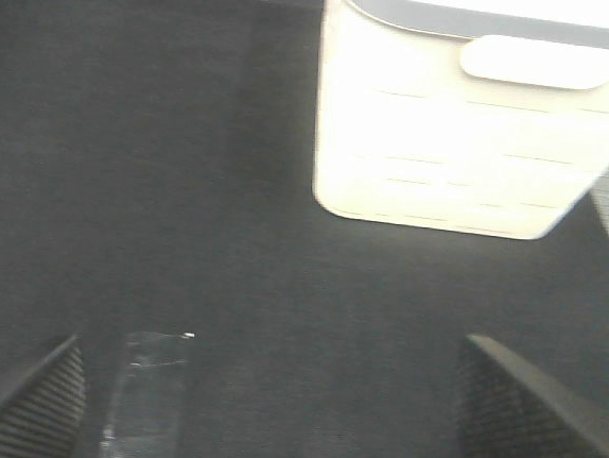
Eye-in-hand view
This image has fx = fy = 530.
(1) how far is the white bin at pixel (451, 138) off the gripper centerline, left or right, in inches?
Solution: 5.3 inches to the right, approximately.
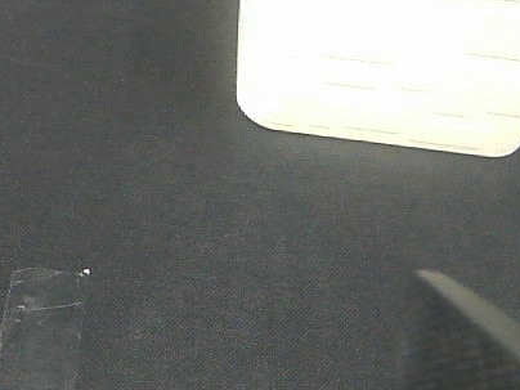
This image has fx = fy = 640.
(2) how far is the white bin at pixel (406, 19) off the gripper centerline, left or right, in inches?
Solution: 5.4 inches to the right, approximately.
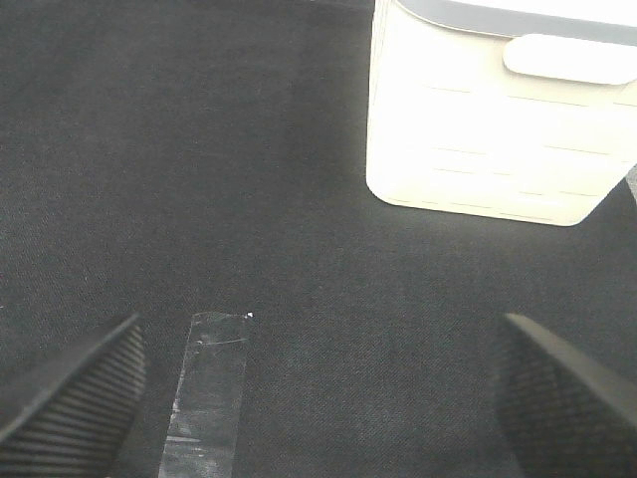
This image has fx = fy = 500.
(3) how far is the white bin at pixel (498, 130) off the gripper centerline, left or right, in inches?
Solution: 5.5 inches to the right, approximately.
